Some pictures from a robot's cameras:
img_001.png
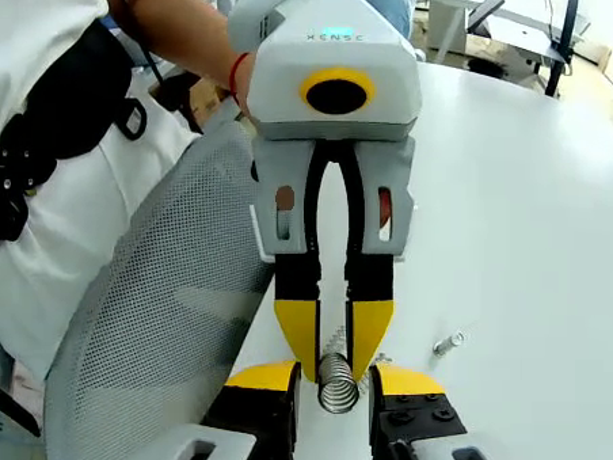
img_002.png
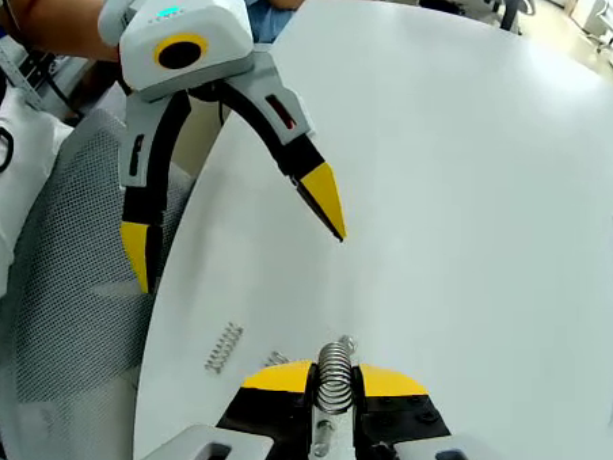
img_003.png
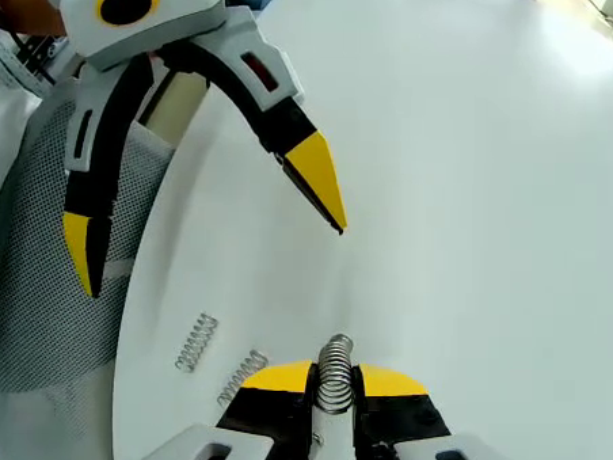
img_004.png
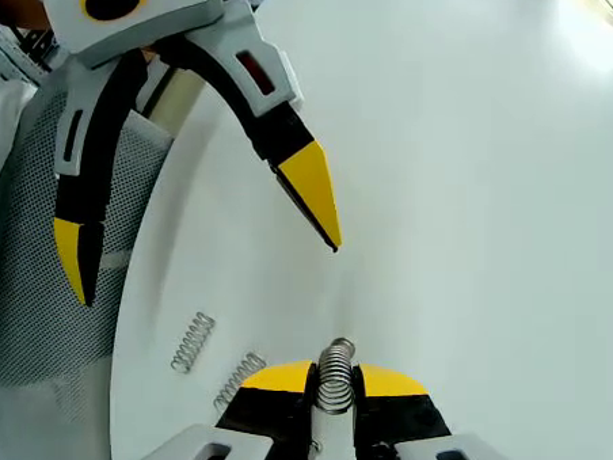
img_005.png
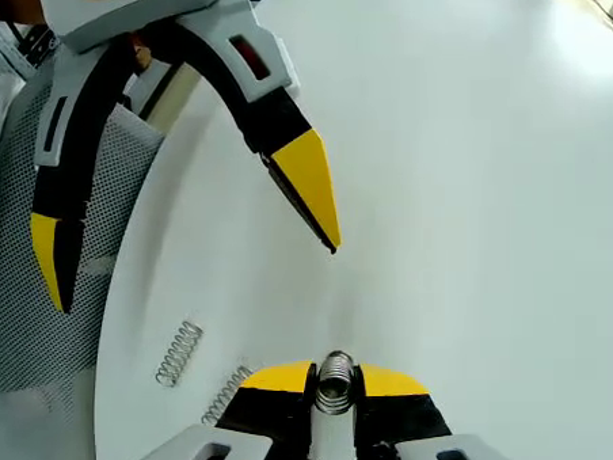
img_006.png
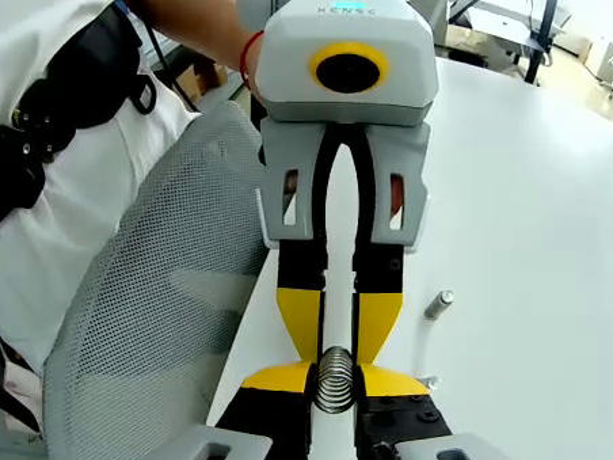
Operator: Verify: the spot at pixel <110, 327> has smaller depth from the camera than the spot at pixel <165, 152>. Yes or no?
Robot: yes
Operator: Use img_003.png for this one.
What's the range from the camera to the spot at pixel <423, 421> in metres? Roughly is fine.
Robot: 0.06 m
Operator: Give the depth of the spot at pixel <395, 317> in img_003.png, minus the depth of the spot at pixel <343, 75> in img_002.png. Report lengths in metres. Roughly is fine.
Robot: -0.17 m
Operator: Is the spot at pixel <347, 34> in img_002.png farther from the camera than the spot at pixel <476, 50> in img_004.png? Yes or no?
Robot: yes
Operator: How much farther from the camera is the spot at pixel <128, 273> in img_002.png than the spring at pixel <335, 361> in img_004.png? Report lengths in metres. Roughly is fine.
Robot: 0.16 m
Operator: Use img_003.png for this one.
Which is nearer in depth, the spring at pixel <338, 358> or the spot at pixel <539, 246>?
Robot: the spring at pixel <338, 358>
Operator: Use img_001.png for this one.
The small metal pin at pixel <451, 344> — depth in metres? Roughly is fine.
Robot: 0.21 m
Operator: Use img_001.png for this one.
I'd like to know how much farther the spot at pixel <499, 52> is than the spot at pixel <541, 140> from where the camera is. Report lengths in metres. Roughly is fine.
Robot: 1.51 m
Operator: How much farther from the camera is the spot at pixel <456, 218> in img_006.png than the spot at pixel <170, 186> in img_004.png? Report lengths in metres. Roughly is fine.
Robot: 0.09 m
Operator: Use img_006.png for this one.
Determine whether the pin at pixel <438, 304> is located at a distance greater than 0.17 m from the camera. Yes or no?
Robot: yes
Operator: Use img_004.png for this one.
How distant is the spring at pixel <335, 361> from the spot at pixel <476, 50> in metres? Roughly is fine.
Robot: 0.32 m
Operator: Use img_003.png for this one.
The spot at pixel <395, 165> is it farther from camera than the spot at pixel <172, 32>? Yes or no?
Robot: yes
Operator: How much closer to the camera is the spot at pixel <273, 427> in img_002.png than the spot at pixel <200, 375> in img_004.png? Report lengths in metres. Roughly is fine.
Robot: 0.13 m
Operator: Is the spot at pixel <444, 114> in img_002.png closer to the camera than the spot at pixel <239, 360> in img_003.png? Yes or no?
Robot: no
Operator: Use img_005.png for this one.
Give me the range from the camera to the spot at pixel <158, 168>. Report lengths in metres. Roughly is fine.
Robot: 0.23 m
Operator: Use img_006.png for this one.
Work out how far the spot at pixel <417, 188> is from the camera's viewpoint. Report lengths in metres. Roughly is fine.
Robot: 0.13 m
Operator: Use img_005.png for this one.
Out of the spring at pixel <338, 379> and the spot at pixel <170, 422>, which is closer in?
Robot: the spring at pixel <338, 379>
